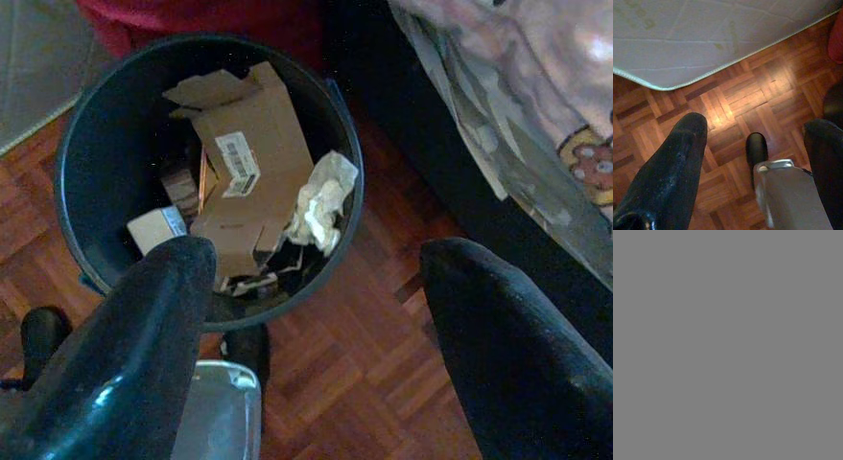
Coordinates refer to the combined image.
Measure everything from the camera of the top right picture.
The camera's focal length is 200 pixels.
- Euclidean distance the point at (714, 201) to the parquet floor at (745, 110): 32.7 centimeters
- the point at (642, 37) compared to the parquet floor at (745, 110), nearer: the point at (642, 37)
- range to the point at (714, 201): 66.5 centimeters
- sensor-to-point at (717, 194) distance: 66.6 centimeters
